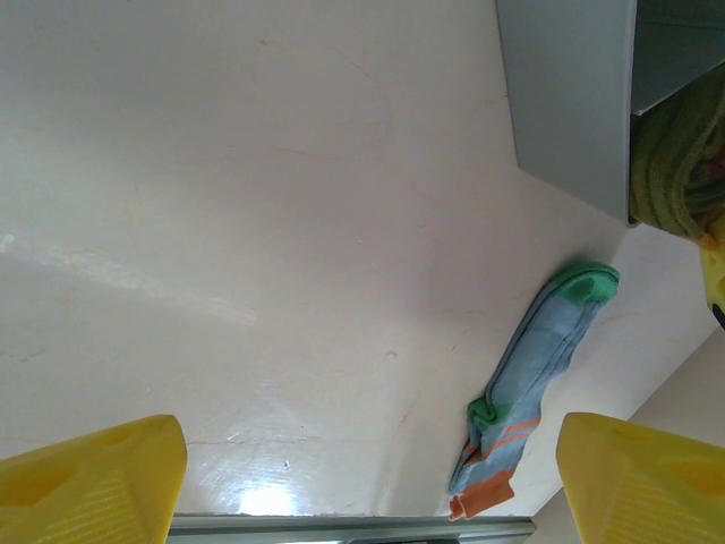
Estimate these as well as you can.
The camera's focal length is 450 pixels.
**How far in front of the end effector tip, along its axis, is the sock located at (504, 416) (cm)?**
Roughly 23.6 cm.

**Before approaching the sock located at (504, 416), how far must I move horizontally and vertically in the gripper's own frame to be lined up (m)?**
Move 0.124 m to the right and 0.219 m down.

